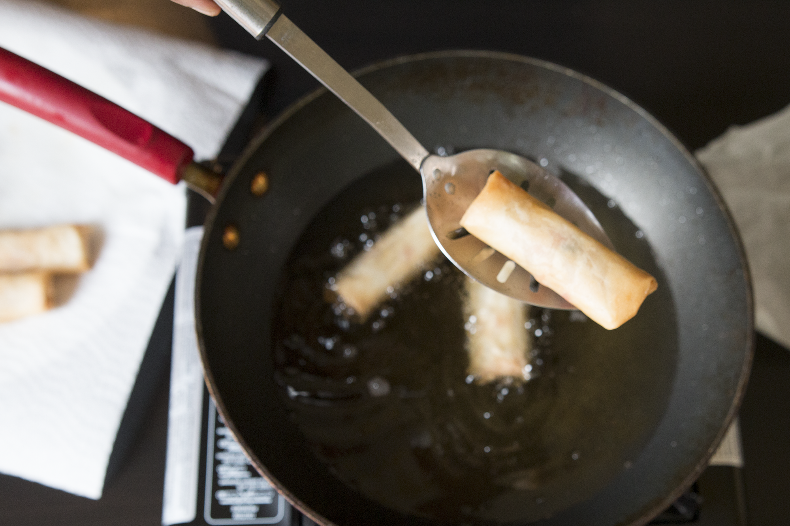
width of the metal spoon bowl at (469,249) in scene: 0.060 metres.
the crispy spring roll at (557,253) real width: 0.030 metres.
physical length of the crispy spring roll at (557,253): 0.088 metres.
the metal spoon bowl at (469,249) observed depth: 0.338 metres.
